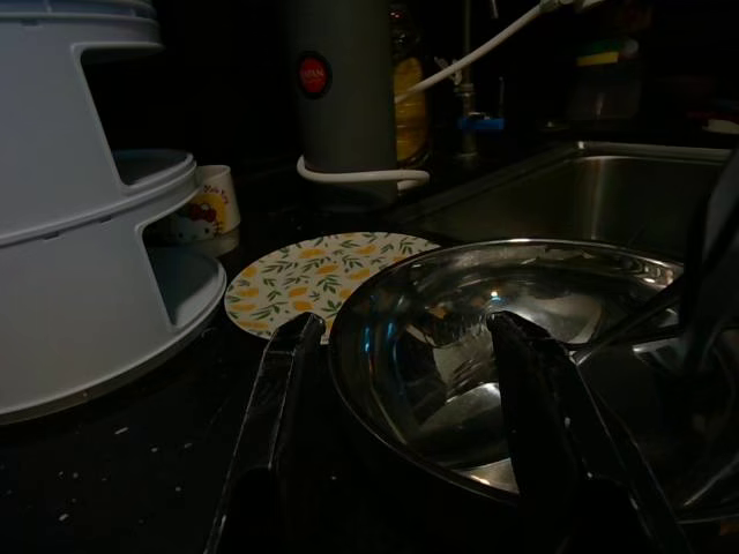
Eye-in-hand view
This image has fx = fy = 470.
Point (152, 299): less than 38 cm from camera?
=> yes
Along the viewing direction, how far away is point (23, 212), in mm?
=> It's 238 mm away.
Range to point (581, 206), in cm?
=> Close to 80.6 cm.
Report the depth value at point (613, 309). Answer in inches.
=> I'd say 8.4 in.
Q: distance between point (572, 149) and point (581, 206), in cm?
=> Close to 9.9 cm.
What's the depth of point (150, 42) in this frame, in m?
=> About 0.296 m.
